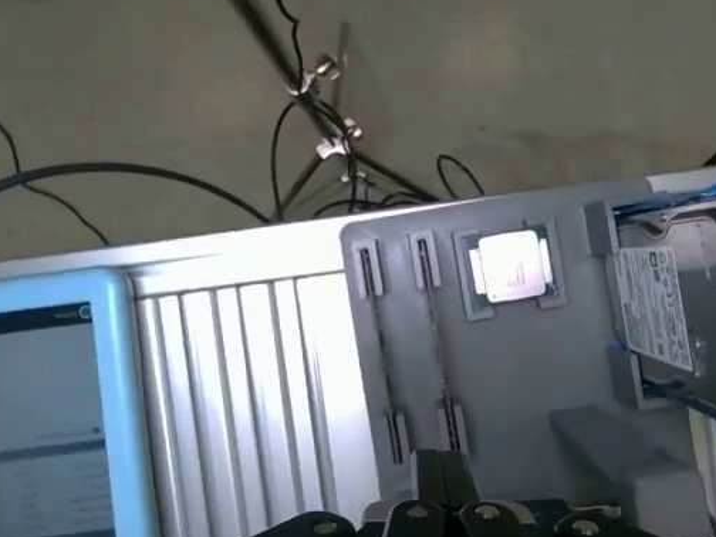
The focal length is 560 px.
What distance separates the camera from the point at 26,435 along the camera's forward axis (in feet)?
1.18

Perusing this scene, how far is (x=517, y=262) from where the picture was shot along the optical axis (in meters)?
0.35

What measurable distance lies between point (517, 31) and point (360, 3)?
0.35 metres

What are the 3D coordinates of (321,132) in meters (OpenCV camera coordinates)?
(-0.048, -0.185, 0.762)

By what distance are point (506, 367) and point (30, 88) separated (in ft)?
4.33

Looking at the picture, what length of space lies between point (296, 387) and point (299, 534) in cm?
28.1

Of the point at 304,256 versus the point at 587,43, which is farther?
the point at 587,43

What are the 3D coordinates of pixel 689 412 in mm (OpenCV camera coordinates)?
(223, 97, 362)

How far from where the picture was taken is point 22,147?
1279mm

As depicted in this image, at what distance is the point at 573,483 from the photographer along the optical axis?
358 mm

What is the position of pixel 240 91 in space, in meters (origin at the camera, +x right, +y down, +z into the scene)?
(-0.257, -0.391, 1.241)

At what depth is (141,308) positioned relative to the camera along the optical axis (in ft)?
1.26

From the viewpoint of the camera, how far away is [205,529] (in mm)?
382

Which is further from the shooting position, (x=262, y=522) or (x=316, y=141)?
(x=316, y=141)

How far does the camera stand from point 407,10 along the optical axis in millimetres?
1209

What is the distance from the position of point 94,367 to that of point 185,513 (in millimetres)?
116

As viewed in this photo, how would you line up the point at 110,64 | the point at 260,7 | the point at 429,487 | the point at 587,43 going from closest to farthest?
the point at 429,487 → the point at 260,7 → the point at 587,43 → the point at 110,64

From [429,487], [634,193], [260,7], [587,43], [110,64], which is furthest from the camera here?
[110,64]

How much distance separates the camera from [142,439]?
1.183ft

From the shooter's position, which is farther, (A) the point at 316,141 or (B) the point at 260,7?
(A) the point at 316,141

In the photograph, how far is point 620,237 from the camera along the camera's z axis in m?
0.32

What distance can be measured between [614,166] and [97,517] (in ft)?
3.81

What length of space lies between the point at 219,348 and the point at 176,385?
38 mm
